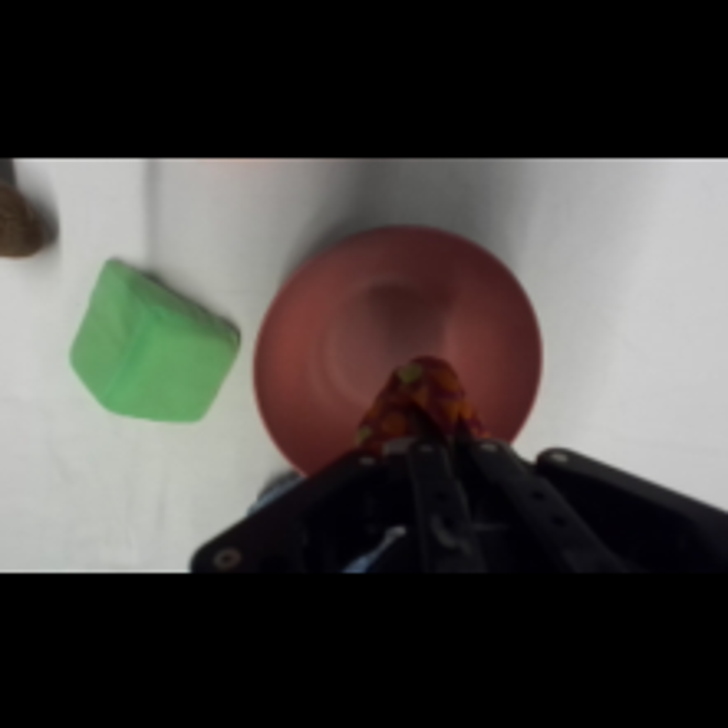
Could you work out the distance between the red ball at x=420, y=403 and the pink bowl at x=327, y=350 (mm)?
147 mm.
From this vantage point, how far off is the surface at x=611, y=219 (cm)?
28.0 cm.
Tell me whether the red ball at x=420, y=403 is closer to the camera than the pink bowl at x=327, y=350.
Yes.
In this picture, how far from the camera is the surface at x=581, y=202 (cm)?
27.6 cm.
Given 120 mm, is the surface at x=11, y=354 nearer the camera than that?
No.
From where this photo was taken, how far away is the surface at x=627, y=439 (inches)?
13.0 in.
